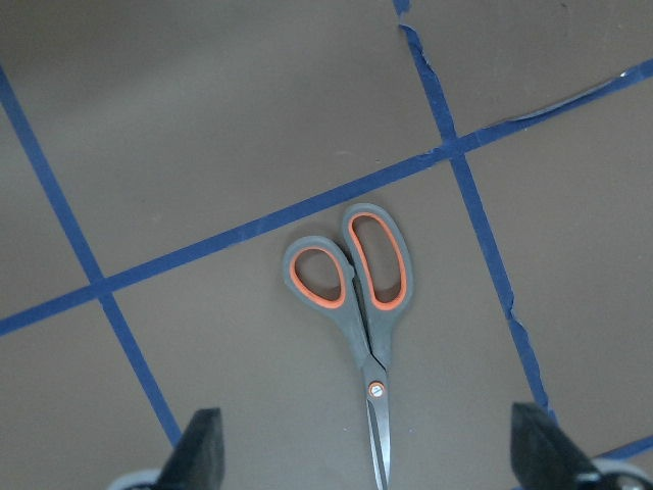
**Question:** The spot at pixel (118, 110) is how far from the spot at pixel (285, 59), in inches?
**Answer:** About 4.1 in apart.

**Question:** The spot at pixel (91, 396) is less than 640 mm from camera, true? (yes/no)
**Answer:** yes

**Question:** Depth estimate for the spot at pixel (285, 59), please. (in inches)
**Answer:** Looks like 11.0 in.

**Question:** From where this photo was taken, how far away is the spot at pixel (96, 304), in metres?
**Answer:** Depth: 0.304 m.

